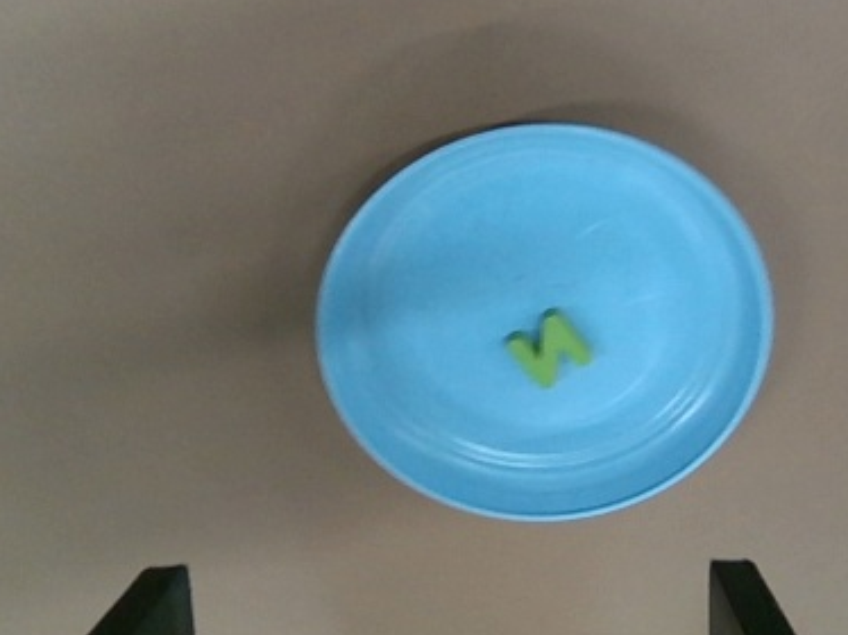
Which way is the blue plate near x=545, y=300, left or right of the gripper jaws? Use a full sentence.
The lateral correction needed for the blue plate near x=545, y=300 is to the right.
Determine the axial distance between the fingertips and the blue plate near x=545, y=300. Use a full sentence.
Measured along the approach axis, the fingertips are short of the blue plate near x=545, y=300 by 9.2 in.
